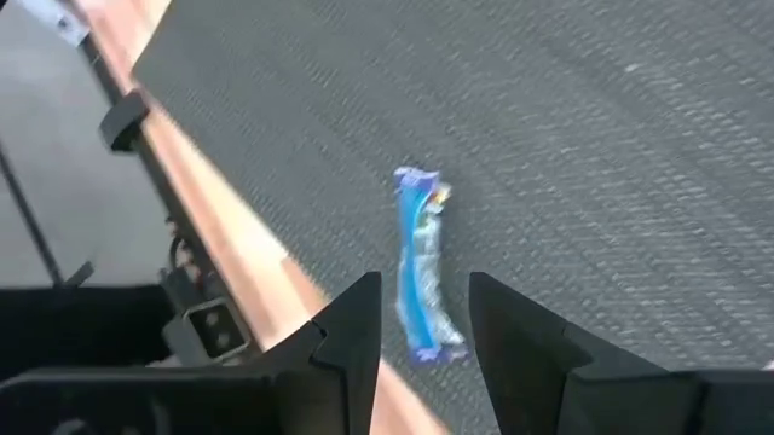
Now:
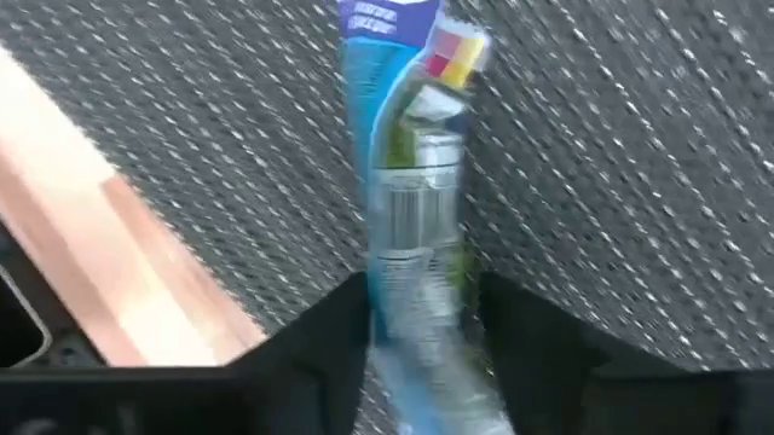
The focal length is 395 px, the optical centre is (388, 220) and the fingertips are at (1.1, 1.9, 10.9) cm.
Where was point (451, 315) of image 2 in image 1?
[436, 284]
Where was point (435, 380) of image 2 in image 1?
[432, 310]
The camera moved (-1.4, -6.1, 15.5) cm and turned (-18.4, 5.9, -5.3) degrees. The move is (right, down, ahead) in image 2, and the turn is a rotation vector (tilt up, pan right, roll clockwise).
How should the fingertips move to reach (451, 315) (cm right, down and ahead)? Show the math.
Match in image 1: (436, 284)
Lens distortion: small
Corrected for the turn = (436, 284) rotated by (18.4, -5.9, 5.3) degrees = (395, 158)
Shift in y = 158 - 315 = -157 px
Pixels from centre = 158 - 220 = -62 px
Depth = (focal length × move down - pixels from centre × move ahead) / shift = (395 × (-6.1) - (-62) × 15.5) / (-157) = (-2409.5 - (-961)) / (-157) = -1448.5 / (-157) = 9.2 cm
Right of the camera = (x - centre x) × depth / focal length = (451 - 388) × 9.2 / 395 = 1.5 cm
Down from the camera = (y - centre y) × depth / focal length = (315 - 220) × 9.2 / 395 = 2.2 cm
From the fingertips = (right, down, depth) - fingertips = (1.5, 2.2, 9.2) - (1.1, 1.9, 10.9) = (0.4, 0.3, -1.7) cm
Between the fingers? yes
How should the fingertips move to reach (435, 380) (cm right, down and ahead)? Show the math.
Match in image 1: (432, 310)
Lens distortion: small
Corrected for the turn = (432, 310) rotated by (18.4, -5.9, 5.3) degrees = (388, 183)
Shift in y = 183 - 380 = -197 px
Pixels from centre = 183 - 220 = -37 px
Depth = (focal length × move down - pixels from centre × move ahead) / shift = (395 × (-6.1) - (-37) × 15.5) / (-197) = (-2409.5 - (-573.5)) / (-197) = -1836 / (-197) = 9.3 cm
Right of the camera = (x - centre x) × depth / focal length = (435 - 388) × 9.3 / 395 = 1.1 cm
Down from the camera = (y - centre y) × depth / focal length = (380 - 220) × 9.3 / 395 = 3.8 cm
From the fingertips = (right, down, depth) - fingertips = (1.1, 3.8, 9.3) - (1.1, 1.9, 10.9) = (0.0, 1.9, -1.6) cm
Between the fingers? maybe
